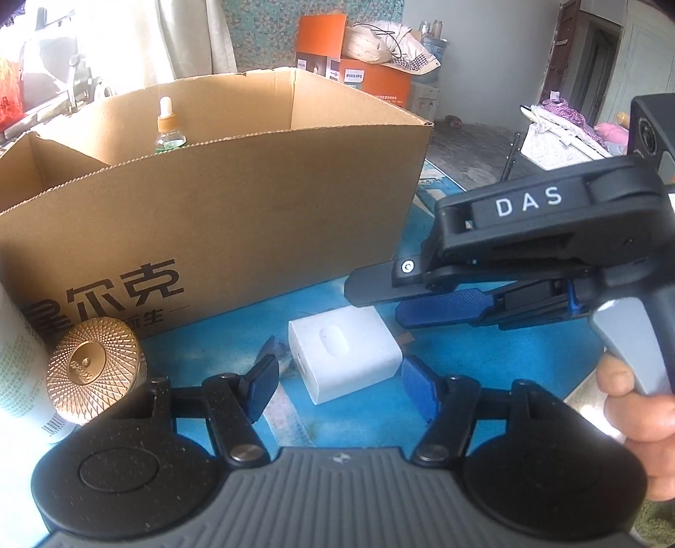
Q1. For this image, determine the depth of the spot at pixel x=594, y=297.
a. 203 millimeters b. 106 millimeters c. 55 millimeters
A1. b.

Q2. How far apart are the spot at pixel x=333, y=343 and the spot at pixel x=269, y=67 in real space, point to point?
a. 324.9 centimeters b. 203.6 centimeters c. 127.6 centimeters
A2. b.

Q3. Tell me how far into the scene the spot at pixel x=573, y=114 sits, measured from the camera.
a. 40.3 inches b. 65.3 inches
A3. a.

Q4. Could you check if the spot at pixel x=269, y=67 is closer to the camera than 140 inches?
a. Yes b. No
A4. a.

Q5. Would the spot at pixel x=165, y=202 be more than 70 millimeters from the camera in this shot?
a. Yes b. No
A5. a.

